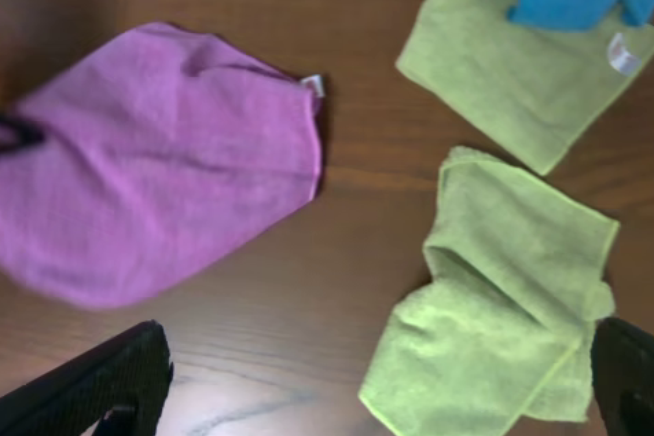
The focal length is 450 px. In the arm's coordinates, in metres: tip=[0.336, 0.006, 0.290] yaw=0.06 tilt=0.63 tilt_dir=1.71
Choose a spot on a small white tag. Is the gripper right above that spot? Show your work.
Small white tag: pixel (623, 61)
Spot straight below the gripper: (395, 300)
Error right in the picture ≈ 0.208 m
Error up in the picture ≈ 0.215 m
Picture right, in the arm's axes = (cos(yaw), sin(yaw)) = (cos(0.06), sin(0.06)) = (0.998, 0.060)
Picture up, in the arm's axes = (-sin(yaw), cos(yaw)) = (-0.060, 0.998)
Move = error right · picture right + error up · picture up = 0.208 · (0.998, 0.060) + 0.215 · (-0.060, 0.998) = (0.195, 0.227) m
New position = tip + move = (0.336, 0.006) + (0.195, 0.227) = (0.531, 0.233) m
Length of the move = √(0.195² + 0.227²) = 0.299 m
Lined up (within 0.02 m)? 0.299 ≥ 0.02, so no
